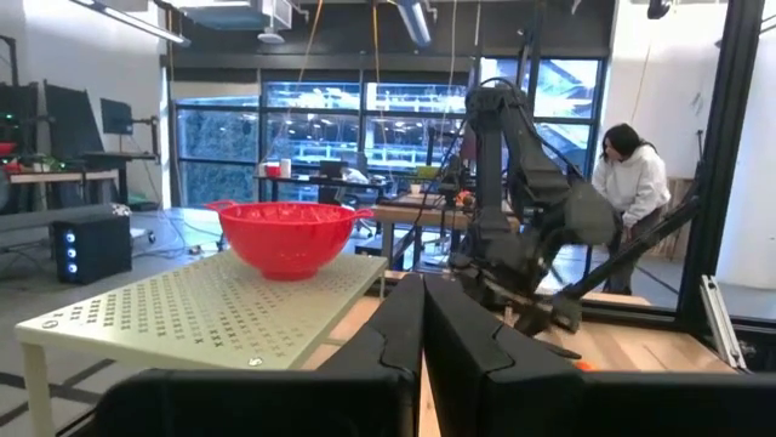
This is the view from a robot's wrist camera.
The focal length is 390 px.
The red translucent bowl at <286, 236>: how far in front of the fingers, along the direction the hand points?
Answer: 235 mm.
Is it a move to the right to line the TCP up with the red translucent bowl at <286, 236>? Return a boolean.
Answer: False
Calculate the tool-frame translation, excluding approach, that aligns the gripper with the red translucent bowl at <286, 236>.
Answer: Left: 106 mm; down: 79 mm.
